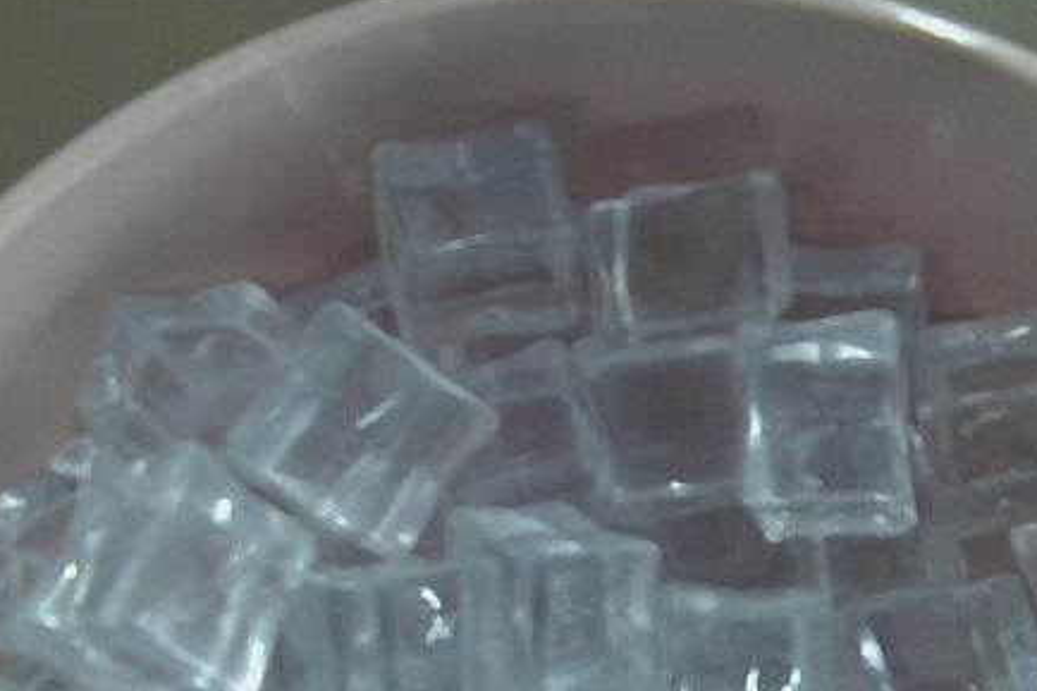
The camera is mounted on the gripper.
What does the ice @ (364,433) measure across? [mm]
25 millimetres
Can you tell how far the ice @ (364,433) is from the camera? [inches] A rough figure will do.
6 inches
